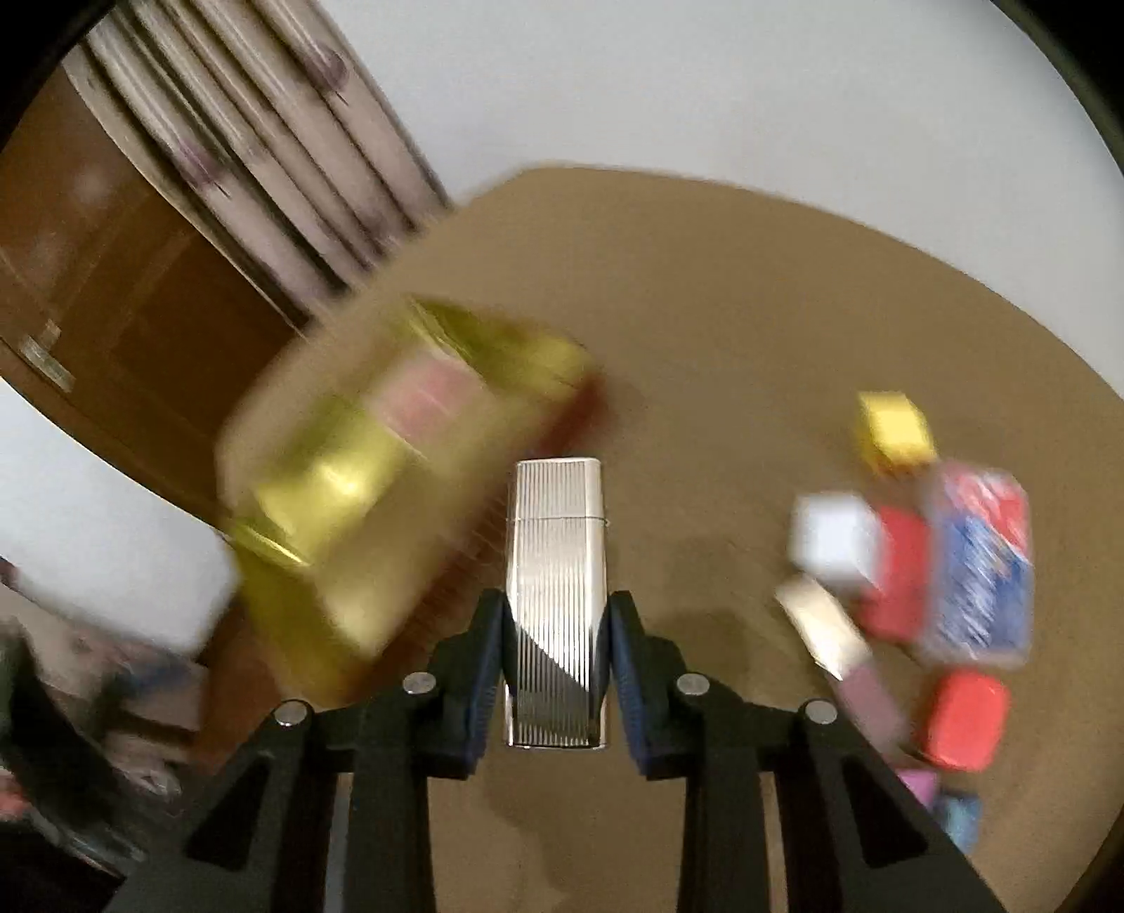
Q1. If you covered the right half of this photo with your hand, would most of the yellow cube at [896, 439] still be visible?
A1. No

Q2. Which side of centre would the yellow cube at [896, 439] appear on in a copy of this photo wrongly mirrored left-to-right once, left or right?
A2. Left

